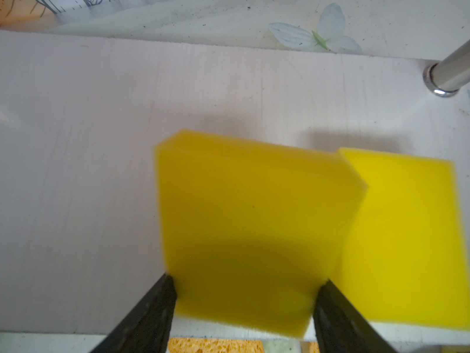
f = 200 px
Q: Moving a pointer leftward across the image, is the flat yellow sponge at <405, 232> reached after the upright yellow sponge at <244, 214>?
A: no
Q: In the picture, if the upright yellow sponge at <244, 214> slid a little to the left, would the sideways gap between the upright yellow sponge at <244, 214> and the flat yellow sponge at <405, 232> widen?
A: yes
